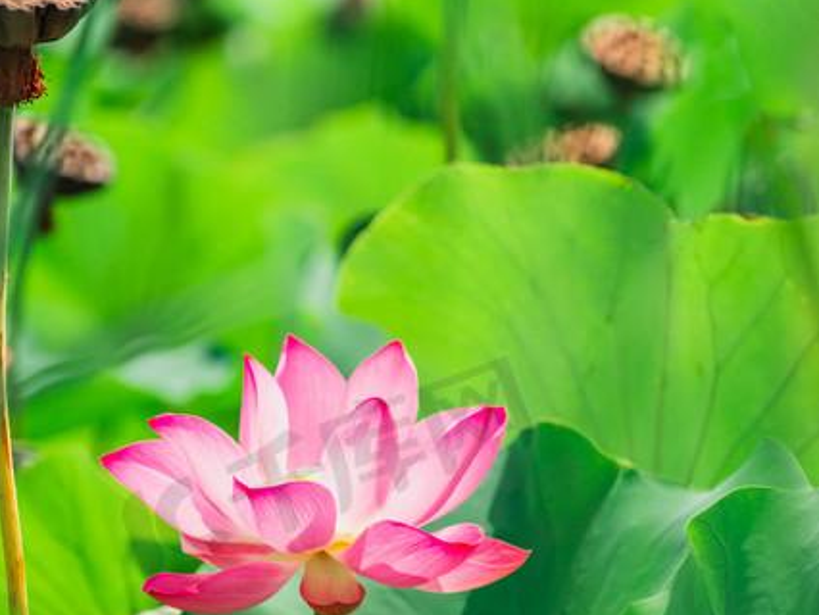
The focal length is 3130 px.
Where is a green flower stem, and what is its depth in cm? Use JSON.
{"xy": [10, 527], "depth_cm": 167.9}
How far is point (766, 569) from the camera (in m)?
1.818
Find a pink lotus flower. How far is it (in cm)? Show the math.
Pixel: (320, 487)
Edge pixels: (131, 491), (485, 475)
Size in the image = sqrt((485 - 131)^2 + (491 - 475)^2) = 354 px
Actual size ≈ 20.0 cm
Depth = focal length * actual size / size in the image = 3130 * 20.0 / 354 = 176.8 cm
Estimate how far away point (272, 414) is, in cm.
184.2
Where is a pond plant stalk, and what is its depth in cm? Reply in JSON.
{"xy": [10, 73], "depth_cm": 161.4}
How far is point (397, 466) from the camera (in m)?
1.772
